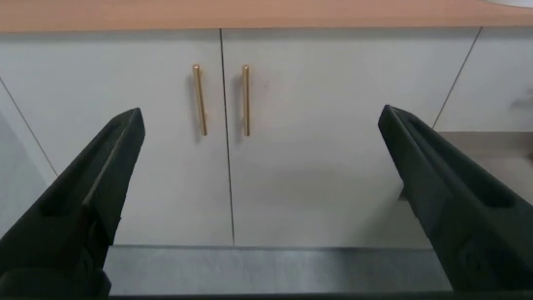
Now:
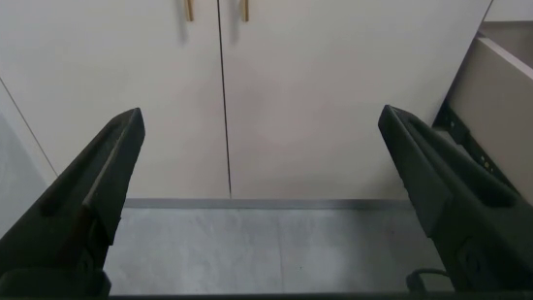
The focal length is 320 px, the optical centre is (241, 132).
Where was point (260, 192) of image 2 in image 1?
[258, 240]
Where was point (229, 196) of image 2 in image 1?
[232, 243]
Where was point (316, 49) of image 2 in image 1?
[303, 147]
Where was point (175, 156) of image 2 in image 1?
[188, 215]
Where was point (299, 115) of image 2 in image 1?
[291, 189]
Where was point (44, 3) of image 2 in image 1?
[90, 118]
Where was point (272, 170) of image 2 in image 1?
[269, 225]
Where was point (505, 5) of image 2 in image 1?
[450, 122]
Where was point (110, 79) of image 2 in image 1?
[138, 165]
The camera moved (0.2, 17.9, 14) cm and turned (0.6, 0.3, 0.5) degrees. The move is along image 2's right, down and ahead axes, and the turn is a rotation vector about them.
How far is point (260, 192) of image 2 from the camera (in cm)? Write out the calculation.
Match in image 1: (258, 240)
Lens distortion: small
With the camera's turn undone = (258, 240) rotated by (-0.6, -0.3, -0.5) degrees = (257, 244)
Disparity in y = 244 − 192 = 52 px
Pixels from centre = 244 − 132 = 112 px
Depth = (focal length × move down − pixels from centre × move ahead) ÷ disparity = (320 × 17.9 − 112 × 14) ÷ 52 = (5728 − 1568) ÷ 52 = 4160 ÷ 52 = 80.0 cm
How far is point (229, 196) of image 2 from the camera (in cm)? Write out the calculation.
Match in image 1: (232, 243)
Lens distortion: small
With the camera's turn undone = (232, 243) rotated by (-0.6, -0.3, -0.5) degrees = (231, 247)
Disparity in y = 247 − 196 = 51 px
Pixels from centre = 247 − 132 = 115 px
Depth = (focal length × move down − pixels from centre × move ahead) ÷ disparity = (320 × 17.9 − 115 × 14) ÷ 51 = (5728 − 1610) ÷ 51 = 4118 ÷ 51 = 80.7 cm
